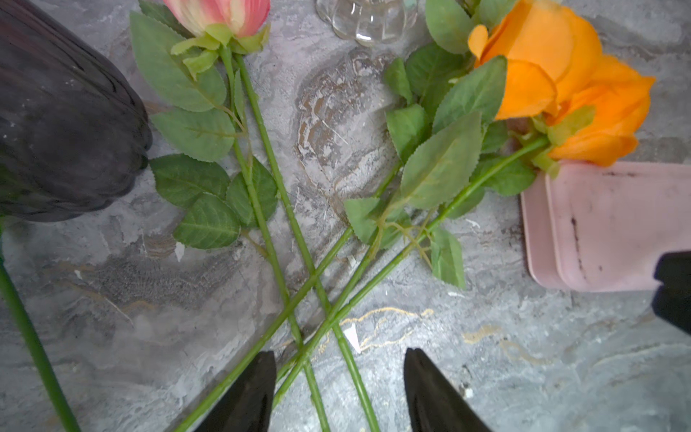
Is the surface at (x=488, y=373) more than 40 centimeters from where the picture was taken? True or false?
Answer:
false
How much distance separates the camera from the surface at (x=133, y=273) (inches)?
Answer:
6.2 inches
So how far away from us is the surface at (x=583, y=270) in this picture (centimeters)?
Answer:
16.3 centimeters
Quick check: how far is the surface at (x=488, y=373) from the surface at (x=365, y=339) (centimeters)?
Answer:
9.6 centimeters
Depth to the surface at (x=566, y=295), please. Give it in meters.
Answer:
0.194 meters
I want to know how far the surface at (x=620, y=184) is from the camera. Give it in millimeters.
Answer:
175 millimeters
